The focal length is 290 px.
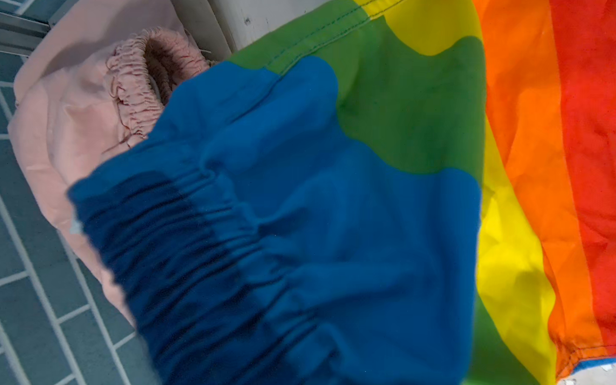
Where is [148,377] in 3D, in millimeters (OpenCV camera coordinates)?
(-230, 254, 441)

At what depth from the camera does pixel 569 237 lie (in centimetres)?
18.0

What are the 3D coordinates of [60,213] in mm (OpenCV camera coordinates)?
(-269, 21, 344)

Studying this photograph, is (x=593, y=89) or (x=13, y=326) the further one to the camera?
(x=13, y=326)

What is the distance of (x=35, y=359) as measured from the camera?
0.362 m

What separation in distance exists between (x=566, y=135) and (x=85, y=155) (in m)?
0.360

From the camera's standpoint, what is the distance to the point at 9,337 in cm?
35.2

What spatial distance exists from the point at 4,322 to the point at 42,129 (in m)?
0.210

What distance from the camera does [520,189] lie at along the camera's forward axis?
184 millimetres

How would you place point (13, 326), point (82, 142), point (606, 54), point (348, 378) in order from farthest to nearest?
point (13, 326)
point (82, 142)
point (606, 54)
point (348, 378)

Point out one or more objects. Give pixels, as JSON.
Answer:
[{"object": "gathered waistband", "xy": [247, 252]}]

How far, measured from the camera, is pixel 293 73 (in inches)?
4.97

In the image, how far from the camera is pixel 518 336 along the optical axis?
154 millimetres

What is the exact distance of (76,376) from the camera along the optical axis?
383 millimetres

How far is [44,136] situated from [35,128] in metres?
0.012

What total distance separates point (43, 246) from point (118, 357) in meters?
0.168

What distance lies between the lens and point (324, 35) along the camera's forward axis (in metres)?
0.140

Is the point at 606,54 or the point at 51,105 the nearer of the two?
the point at 606,54
